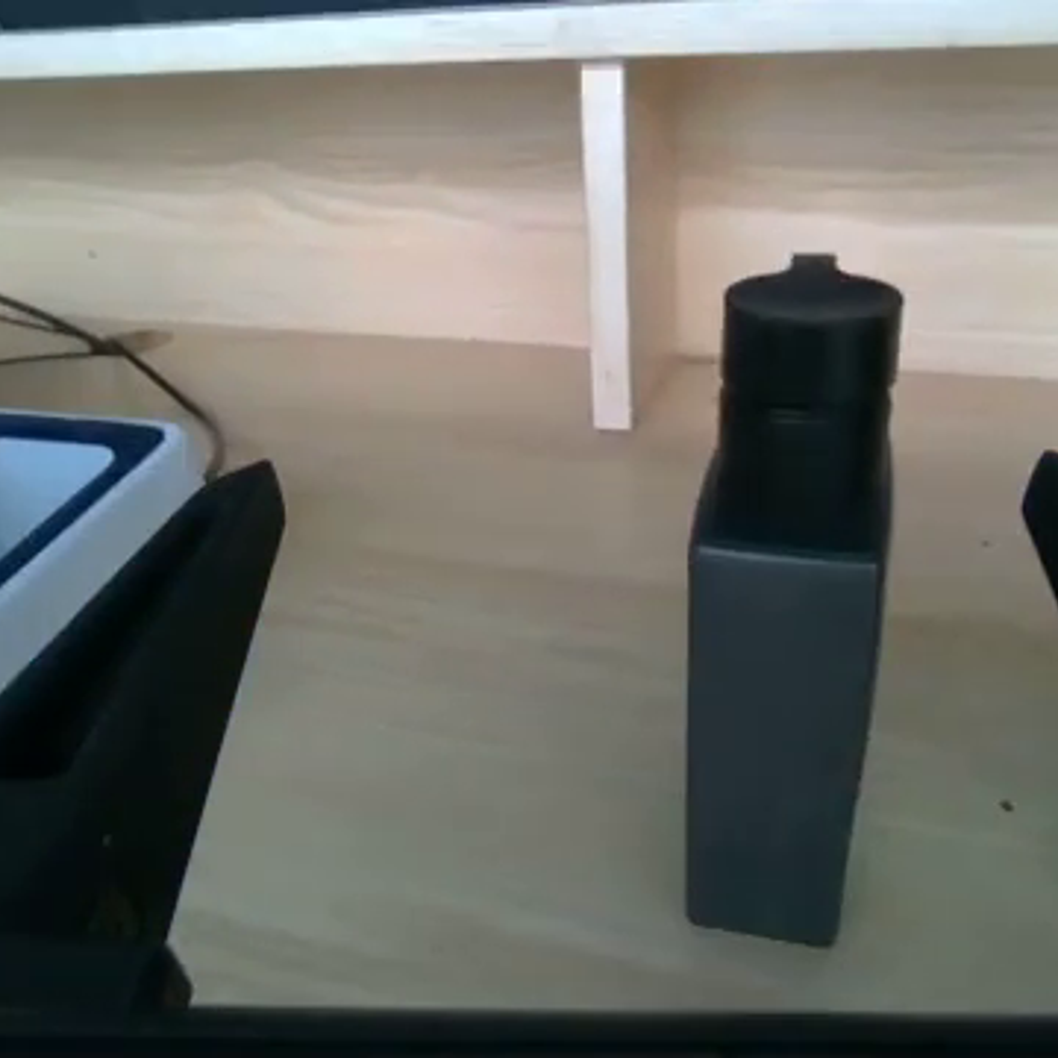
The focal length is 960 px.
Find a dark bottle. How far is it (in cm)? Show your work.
Pixel: (792, 518)
Edges: (693, 590), (883, 606)
Size in the image = sqrt((883 - 693)**2 + (606 - 590)**2) = 191 px
True size ~ 3.2 cm
Distance = focal length * true size / size in the image = 960 * 3.2 / 191 = 16.1 cm
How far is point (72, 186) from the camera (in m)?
0.612
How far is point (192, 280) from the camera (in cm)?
61.7
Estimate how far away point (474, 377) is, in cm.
51.8
